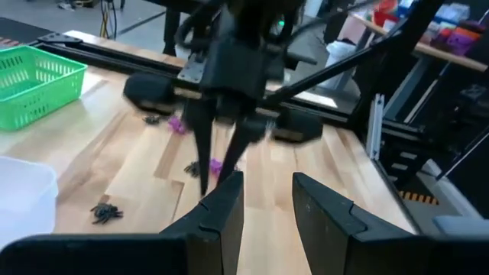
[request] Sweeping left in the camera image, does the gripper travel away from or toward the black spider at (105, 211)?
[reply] Toward.
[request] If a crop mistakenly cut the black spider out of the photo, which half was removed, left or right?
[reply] Left.
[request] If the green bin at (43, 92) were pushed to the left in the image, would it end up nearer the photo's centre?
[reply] No.
